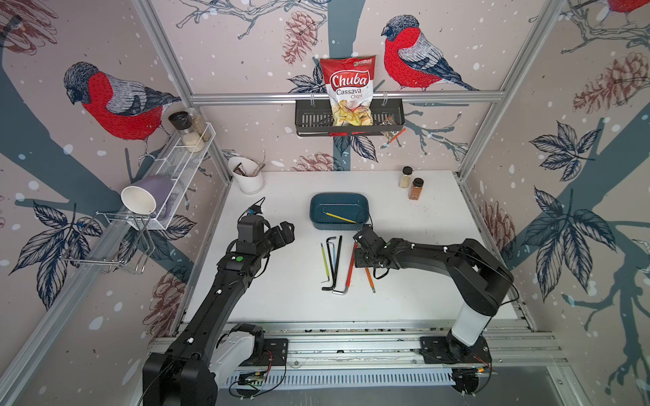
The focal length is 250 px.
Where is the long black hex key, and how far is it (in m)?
(340, 238), 1.002 m
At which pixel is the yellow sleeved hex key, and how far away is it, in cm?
(322, 208), 109.2 cm
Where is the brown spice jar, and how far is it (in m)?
(415, 194), 1.101 m
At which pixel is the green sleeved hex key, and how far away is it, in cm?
(324, 260), 94.6 cm
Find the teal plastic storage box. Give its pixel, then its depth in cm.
(333, 211), 111.2 cm
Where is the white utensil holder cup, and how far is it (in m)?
(250, 180), 1.122 m
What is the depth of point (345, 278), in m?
0.90
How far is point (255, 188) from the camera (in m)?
1.14
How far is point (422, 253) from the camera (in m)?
0.58
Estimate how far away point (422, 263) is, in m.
0.58
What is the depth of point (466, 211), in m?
1.09
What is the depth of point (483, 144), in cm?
110.1
